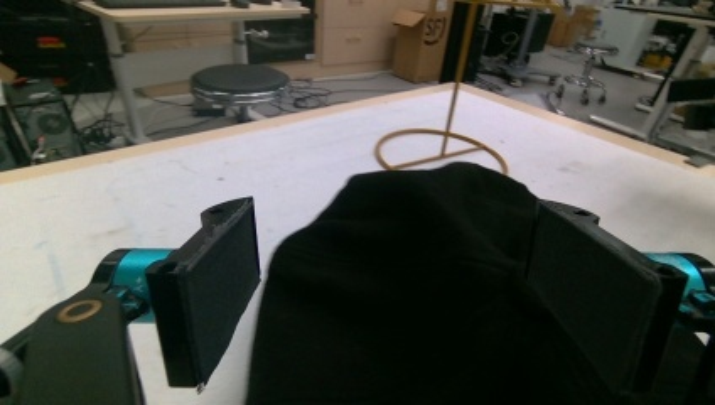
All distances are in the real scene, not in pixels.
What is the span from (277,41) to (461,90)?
2231 millimetres

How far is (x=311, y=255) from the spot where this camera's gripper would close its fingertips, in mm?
93

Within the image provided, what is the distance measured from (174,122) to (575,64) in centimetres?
382.1

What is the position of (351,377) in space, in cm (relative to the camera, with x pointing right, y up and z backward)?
(-0.3, -7.7, -16.2)

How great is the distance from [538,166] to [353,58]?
2.800m

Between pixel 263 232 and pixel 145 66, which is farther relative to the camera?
pixel 145 66

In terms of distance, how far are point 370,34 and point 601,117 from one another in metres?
1.840

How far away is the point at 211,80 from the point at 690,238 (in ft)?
3.897

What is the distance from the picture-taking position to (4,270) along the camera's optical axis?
0.254 meters

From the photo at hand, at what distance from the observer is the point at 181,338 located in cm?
6.7

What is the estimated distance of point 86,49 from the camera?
2.147 metres

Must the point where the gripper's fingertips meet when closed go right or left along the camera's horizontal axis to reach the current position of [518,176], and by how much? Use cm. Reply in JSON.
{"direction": "right", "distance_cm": 18.0}

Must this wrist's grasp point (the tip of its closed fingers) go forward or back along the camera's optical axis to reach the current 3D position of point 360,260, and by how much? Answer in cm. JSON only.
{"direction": "forward", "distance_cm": 7.1}

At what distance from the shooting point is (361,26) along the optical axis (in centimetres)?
289.6

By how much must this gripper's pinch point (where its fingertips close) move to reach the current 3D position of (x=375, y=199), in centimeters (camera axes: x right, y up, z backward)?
(-0.1, 0.9, -7.5)

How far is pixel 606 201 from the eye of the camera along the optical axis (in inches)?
15.65

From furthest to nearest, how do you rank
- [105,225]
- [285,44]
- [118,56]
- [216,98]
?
[285,44], [118,56], [216,98], [105,225]

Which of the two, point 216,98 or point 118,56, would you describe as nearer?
point 216,98

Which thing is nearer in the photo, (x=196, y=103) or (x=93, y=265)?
(x=93, y=265)

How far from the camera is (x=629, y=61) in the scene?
3.665 meters

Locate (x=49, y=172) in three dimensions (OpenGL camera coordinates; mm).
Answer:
(-307, 29, -361)

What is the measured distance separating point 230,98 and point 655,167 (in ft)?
3.365

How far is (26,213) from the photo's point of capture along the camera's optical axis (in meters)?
0.306

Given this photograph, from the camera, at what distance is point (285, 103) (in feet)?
7.756

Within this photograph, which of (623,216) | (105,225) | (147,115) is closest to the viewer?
(105,225)

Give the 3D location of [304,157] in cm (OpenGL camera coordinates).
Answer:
(-6.2, 5.2, -42.8)

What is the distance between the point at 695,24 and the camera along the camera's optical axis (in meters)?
1.532
